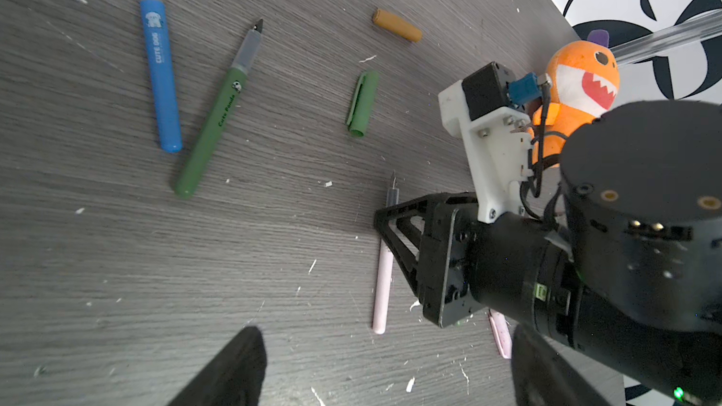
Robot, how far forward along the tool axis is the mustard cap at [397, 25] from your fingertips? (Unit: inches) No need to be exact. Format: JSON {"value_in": 11}
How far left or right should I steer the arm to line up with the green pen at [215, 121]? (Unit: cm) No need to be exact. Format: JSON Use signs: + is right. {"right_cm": -10}
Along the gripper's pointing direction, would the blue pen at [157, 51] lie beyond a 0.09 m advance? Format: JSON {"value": true}
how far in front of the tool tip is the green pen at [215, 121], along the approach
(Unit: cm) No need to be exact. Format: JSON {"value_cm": 12}
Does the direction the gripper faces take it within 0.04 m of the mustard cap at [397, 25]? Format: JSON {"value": false}
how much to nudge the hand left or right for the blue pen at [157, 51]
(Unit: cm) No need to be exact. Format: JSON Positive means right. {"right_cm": -12}
